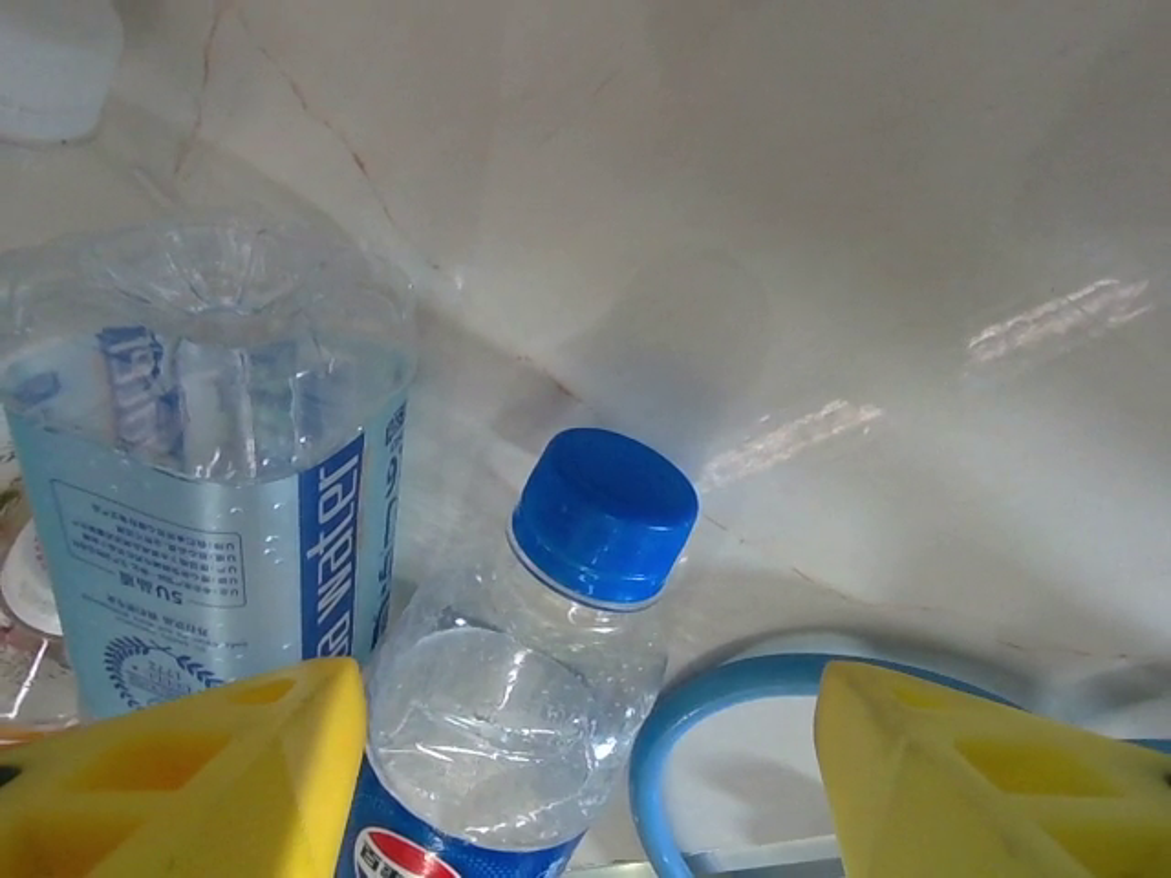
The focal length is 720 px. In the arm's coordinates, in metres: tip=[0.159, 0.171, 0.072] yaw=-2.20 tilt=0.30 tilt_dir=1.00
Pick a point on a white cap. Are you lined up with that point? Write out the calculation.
White cap: pixel (26, 586)
Going straight down, the gripper lands at: (644, 562)
Error right in the picture ≈ -0.137 m
Error up in the picture ≈ -0.031 m
Picture right, in the arm's axes = (cos(yaw), sin(yaw)) = (cos(-2.20), sin(-2.20)) = (-0.589, -0.808)
Picture up, in the arm's axes = (-sin(yaw), cos(yaw)) = (0.808, -0.589)
Move = error right · picture right + error up · picture up = -0.137 · (-0.589, -0.808) + (-0.031) · (0.808, -0.589) = (0.056, 0.129) m
Goal = tip + move = (0.159, 0.171) + (0.056, 0.129) = (0.215, 0.300) m
Distance to move = √(0.056² + 0.129²) = 0.141 m
Lined up (within 0.02 m)? 0.141 ≥ 0.02, so no
